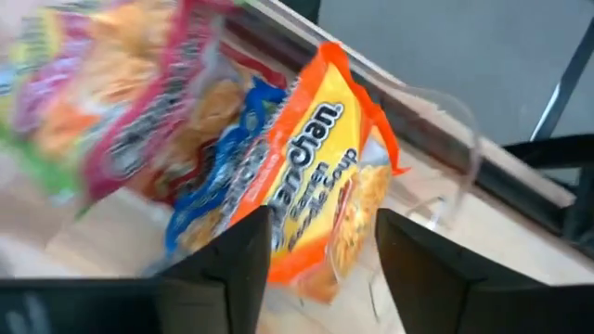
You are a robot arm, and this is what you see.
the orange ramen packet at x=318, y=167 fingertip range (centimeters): 4.6
